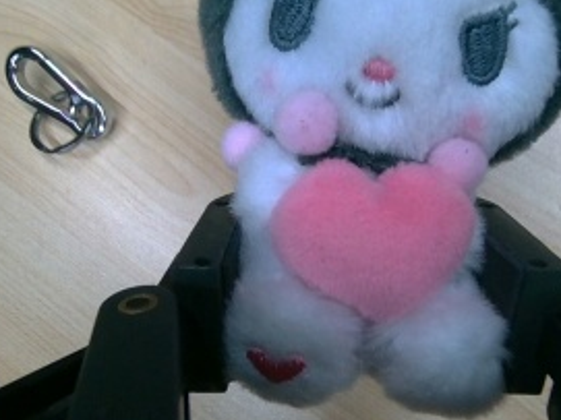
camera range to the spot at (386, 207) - 7.5 cm
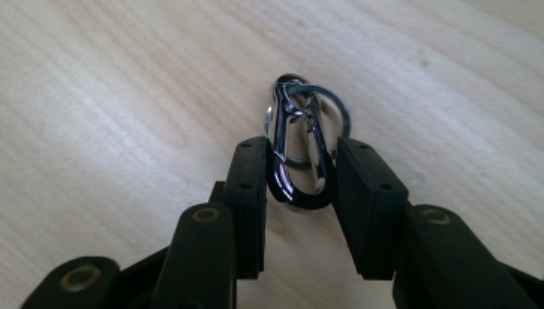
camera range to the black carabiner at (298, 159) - 10.3 cm
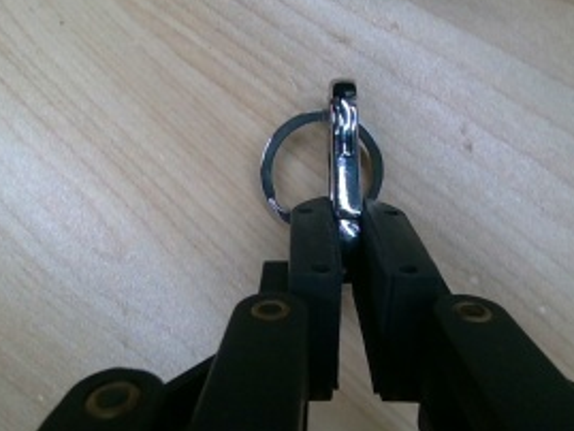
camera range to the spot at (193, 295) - 11.8 cm
